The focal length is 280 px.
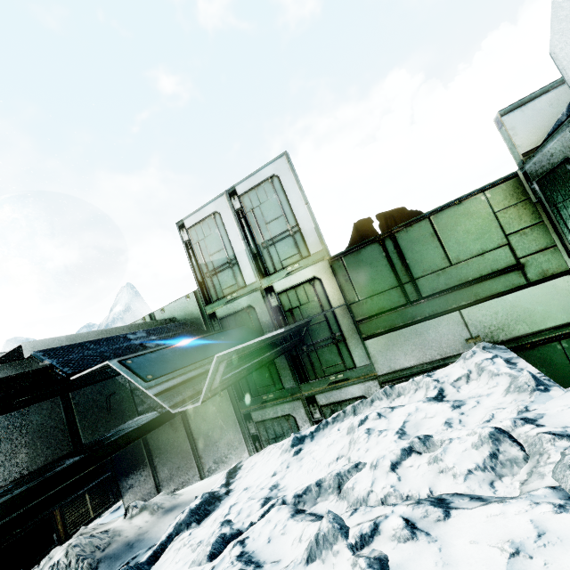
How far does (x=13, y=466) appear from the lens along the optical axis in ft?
19.5

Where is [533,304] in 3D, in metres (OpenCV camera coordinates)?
(4.08, 0.31, 4.69)

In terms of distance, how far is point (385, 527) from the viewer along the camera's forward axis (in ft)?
7.35

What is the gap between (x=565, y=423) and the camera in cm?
236

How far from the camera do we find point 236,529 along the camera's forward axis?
144 inches

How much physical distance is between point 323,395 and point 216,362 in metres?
3.80

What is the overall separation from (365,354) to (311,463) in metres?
2.30

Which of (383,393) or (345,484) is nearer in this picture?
(345,484)

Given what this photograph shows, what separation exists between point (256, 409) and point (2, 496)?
15.3ft

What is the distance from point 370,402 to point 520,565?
159 inches

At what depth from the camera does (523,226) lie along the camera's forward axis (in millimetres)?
4719

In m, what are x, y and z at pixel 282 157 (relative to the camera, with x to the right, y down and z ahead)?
(-0.05, -2.94, 6.56)

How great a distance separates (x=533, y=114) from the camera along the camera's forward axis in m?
4.63

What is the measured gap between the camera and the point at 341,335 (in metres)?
6.14

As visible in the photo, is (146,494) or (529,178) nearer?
(529,178)

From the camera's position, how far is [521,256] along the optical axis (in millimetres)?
4734

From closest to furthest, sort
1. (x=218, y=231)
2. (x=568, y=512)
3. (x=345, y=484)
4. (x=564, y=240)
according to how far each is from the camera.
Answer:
(x=568, y=512), (x=345, y=484), (x=564, y=240), (x=218, y=231)

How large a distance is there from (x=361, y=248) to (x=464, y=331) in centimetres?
239

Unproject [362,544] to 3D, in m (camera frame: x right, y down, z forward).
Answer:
(0.60, 2.04, 2.24)

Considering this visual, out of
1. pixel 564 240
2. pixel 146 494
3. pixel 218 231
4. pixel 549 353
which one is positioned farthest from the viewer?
pixel 146 494

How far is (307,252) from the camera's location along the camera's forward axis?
640cm

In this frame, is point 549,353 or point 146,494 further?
point 146,494

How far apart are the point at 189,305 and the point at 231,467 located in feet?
13.9
